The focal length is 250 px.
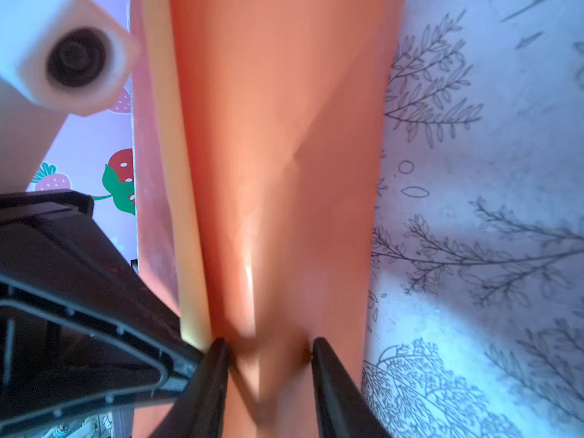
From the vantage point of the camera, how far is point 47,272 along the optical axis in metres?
0.067

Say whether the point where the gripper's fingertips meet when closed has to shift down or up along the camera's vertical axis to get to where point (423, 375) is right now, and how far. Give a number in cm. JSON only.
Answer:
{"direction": "down", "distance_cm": 1.8}

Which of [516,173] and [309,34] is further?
[516,173]

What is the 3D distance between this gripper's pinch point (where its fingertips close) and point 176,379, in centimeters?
3.5

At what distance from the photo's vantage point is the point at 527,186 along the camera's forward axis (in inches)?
3.57

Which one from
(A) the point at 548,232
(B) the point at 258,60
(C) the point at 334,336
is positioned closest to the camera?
(B) the point at 258,60

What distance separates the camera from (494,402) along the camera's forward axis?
103 millimetres

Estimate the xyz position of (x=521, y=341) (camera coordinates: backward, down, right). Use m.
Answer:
(-0.096, 0.040, 0.080)

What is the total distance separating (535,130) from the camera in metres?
0.088

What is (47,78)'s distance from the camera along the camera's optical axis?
5.7cm

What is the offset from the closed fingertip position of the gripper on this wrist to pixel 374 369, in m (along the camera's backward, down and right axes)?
(-0.043, 0.027, 0.052)

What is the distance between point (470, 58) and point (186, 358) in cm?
14.3

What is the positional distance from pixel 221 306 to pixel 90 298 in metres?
0.041

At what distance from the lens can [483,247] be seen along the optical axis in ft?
0.329

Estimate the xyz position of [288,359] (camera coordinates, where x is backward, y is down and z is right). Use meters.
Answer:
(-0.095, 0.050, -0.002)

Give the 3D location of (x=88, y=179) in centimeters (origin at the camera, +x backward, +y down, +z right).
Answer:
(-54.9, -9.0, -49.5)

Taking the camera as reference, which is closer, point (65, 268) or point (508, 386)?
point (65, 268)

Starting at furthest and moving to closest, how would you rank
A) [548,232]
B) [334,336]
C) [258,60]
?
1. [334,336]
2. [548,232]
3. [258,60]

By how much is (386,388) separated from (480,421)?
1.53 inches

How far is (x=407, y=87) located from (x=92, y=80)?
0.396 ft

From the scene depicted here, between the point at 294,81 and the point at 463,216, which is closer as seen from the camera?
the point at 294,81

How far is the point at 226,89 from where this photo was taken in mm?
65

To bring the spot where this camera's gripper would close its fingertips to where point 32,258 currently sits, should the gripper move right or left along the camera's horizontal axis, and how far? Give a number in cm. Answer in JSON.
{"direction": "left", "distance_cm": 6.9}

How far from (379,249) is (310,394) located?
70mm

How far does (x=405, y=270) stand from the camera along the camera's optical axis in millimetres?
122

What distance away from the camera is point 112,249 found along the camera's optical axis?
0.287ft

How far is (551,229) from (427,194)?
0.124ft
